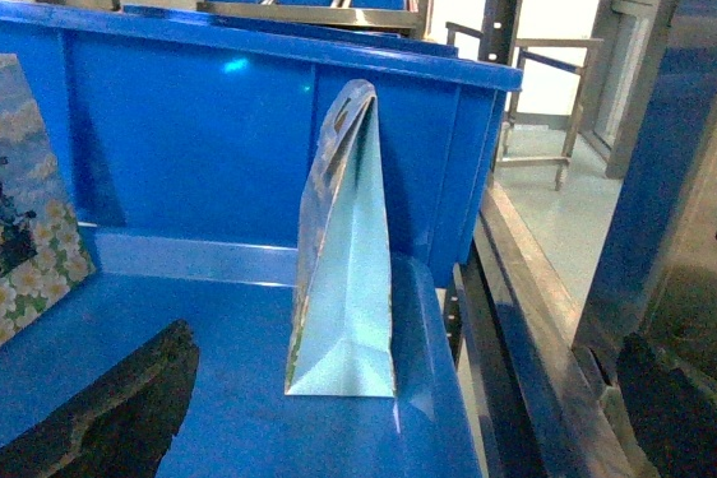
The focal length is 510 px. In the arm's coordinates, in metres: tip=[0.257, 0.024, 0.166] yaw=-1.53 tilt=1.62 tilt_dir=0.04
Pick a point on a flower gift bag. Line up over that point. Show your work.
Flower gift bag: at (15, 256)
Where the gripper would land: below the image
Offset right in the image: about -0.215 m
Offset up in the image: about 0.173 m
Image right, in the arm's axes = (cos(yaw), sin(yaw)) = (cos(-1.53), sin(-1.53)) = (0.041, -0.999)
Image up, in the arm's axes = (-sin(yaw), cos(yaw)) = (0.999, 0.041)
Move = offset right * image right + offset up * image up = -0.215 * (0.041, -0.999) + 0.173 * (0.999, 0.041) = (0.164, 0.222) m
Goal = tip + move = (0.257, 0.024) + (0.164, 0.222) = (0.421, 0.246) m
Distance to move = sqrt(0.164^2 + 0.222^2) = 0.276 m
Lined up already (within 0.02 m)? 0.276 >= 0.02, so no
